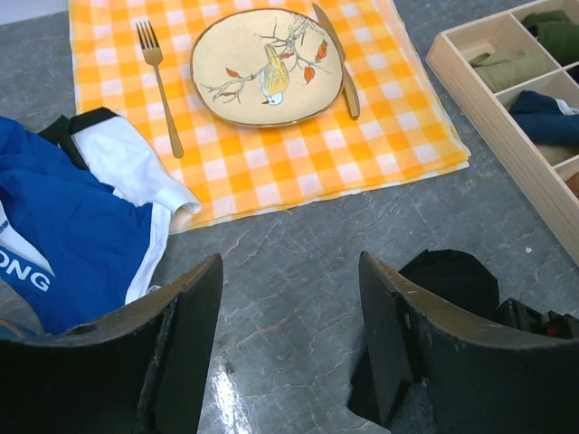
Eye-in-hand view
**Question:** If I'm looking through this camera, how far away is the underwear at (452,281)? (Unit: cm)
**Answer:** 37.0 centimetres.

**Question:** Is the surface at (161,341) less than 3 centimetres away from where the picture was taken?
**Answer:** No.

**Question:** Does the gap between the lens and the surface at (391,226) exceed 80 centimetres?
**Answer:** No.

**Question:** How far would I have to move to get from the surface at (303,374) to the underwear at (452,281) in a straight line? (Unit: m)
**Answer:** 0.181 metres.

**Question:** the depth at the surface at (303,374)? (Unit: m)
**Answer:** 0.345 metres.

